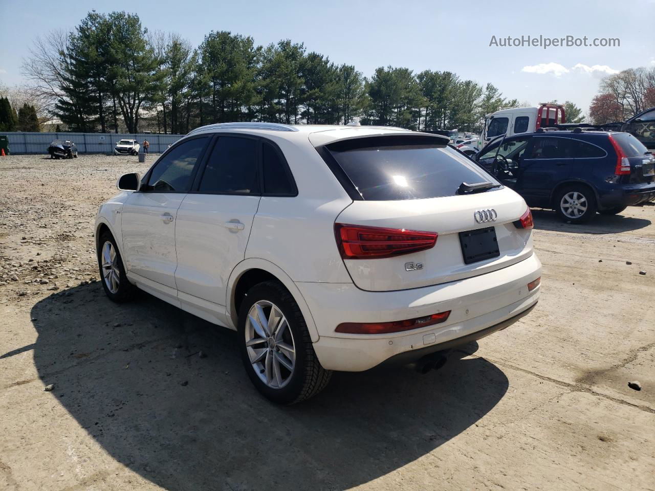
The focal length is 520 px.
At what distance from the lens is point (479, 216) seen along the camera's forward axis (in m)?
3.17

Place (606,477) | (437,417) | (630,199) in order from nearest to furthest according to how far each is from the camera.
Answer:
(606,477) → (437,417) → (630,199)

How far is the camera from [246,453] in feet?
9.43

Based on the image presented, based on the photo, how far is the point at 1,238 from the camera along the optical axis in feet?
26.9

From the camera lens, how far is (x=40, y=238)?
26.9 feet

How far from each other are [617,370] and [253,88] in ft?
194

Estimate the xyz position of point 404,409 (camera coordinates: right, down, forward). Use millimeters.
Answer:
(496, 1057, 3328)

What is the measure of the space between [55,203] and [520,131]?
17162 mm

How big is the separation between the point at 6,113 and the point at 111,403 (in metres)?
60.2

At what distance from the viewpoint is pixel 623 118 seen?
65812 mm

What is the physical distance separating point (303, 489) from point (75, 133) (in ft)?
180

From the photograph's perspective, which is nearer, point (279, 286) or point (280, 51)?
point (279, 286)

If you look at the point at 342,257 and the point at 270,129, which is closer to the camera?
the point at 342,257

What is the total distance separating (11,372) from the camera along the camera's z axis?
389 cm

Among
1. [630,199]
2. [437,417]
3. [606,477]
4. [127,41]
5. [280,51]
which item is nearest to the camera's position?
[606,477]

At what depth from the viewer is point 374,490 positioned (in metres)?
2.56

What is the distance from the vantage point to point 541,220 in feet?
34.7

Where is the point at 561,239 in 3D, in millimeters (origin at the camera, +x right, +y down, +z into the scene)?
(3855, -97, 8523)

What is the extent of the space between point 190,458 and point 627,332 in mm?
3805

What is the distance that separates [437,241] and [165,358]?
2454mm

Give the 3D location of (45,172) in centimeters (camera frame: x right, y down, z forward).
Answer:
(-1284, -332, 2350)

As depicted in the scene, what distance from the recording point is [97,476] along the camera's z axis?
269 centimetres

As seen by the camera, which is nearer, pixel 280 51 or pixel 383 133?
pixel 383 133
